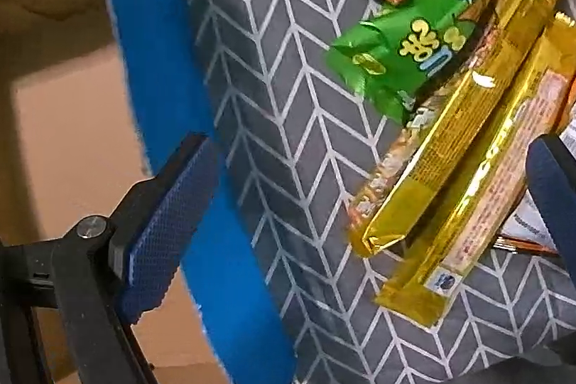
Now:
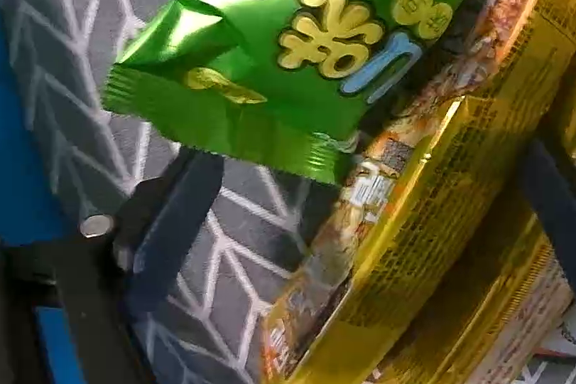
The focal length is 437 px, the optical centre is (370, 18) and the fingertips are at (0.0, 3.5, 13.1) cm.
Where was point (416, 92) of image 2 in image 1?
[449, 72]
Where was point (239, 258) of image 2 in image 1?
[339, 163]
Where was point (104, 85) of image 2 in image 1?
[271, 61]
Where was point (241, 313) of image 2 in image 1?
[331, 202]
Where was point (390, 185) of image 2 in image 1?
[434, 114]
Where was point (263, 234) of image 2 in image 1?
[356, 148]
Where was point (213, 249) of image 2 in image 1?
[324, 157]
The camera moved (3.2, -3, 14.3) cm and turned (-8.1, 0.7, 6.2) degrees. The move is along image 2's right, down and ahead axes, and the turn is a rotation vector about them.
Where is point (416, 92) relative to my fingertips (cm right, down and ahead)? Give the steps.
Match in image 1: (449, 72)
Lens distortion: small
With the camera's turn undone = (449, 72) rotated by (8.1, -0.7, -6.2) degrees = (445, 2)
Disparity in y = 2 - 92 = -90 px
Pixels from centre = 2 - 18 = -16 px
Depth = (focal length * move down - pixels from centre * move ahead) / disparity = (437 * (-3) - (-16) * 14.3) / (-90) = (-1311 - (-228.8)) / (-90) = -1082.2 / (-90) = 12.0 cm
Right of the camera = (x - centre x) * depth / focal length = (416 - 370) * 12.0 / 437 = 1.3 cm
Down from the camera = (y - centre y) * depth / focal length = (92 - 18) * 12.0 / 437 = 2.0 cm
From the fingertips = (right, down, depth) - fingertips = (1.3, 2.0, 12.0) - (0.0, 3.5, 13.1) = (1.3, -1.5, -1.1) cm
Would the fingertips close on that exact spot? maybe
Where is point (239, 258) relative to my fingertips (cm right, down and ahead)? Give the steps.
Match in image 1: (339, 163)
Lens distortion: too large to triangulate
Depth by eye: about 13.4 cm
Right of the camera: about -4.7 cm
Down from the camera: about 8.5 cm
From the fingertips = (right, down, depth) - fingertips = (-4.7, 8.5, 13.4) - (0.0, 3.5, 13.1) = (-4.7, 5.0, 0.3) cm
Would the fingertips close on that exact spot? no
